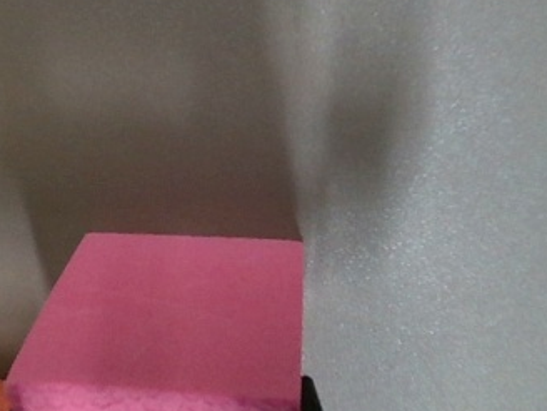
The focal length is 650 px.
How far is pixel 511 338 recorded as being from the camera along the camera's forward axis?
18.6cm

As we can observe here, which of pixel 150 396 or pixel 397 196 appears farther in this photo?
pixel 397 196

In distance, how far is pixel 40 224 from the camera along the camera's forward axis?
0.176m

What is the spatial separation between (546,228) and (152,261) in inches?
3.95

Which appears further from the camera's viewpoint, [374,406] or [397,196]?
[374,406]

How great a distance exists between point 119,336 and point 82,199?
0.166ft

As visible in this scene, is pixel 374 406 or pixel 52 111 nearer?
pixel 52 111

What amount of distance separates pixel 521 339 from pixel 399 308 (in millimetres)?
35

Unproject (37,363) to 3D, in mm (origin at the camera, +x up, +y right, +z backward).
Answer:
(-31, -47, -126)

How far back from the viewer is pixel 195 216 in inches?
6.79

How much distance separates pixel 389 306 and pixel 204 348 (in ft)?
0.220

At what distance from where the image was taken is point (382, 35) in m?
0.151

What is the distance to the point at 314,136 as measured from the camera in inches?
6.39

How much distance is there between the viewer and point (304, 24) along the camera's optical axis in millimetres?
151

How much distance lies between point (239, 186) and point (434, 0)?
6.5cm

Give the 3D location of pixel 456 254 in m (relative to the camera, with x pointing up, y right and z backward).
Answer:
(-0.013, 0.047, -0.175)

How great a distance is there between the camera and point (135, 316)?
5.56 inches

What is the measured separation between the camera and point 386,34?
151mm

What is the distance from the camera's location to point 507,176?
0.165 m

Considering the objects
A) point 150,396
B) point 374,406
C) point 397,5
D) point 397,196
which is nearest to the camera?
point 150,396

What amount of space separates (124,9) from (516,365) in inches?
5.64

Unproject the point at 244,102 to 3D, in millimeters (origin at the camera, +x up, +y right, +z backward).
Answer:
(25, -7, -159)

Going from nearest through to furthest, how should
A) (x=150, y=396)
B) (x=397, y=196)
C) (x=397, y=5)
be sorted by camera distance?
1. (x=150, y=396)
2. (x=397, y=5)
3. (x=397, y=196)
